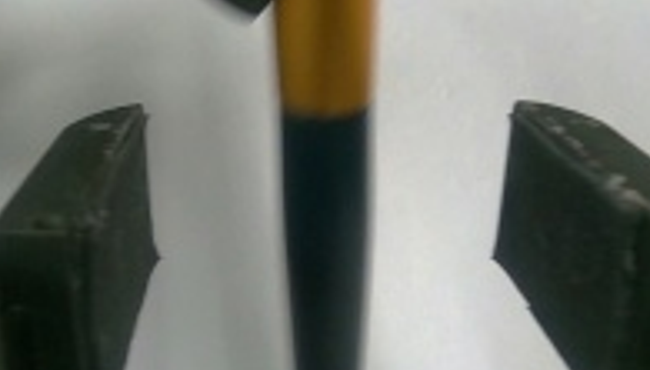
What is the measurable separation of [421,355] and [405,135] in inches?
3.54

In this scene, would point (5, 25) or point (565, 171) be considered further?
point (5, 25)

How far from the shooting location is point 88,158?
0.086 meters

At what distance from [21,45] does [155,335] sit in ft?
0.685

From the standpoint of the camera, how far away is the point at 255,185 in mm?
262

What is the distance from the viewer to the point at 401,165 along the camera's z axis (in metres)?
0.256

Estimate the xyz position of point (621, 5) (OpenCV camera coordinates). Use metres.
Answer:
(0.117, -0.071, 0.295)

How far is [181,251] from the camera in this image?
246mm

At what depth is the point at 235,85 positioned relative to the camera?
0.305 metres

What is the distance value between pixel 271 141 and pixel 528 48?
10.6cm

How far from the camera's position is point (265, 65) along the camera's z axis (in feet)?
1.019

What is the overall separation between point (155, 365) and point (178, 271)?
0.115ft

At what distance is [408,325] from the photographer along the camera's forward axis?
21.1 centimetres

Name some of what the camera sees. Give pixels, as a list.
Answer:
- brush handle (328, 268)

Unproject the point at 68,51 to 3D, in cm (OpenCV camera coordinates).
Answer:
(-12.6, -6.6, 34.8)

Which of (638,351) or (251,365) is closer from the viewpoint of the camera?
(638,351)

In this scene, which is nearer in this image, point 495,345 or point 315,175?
point 315,175

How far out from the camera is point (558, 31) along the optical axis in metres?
0.290
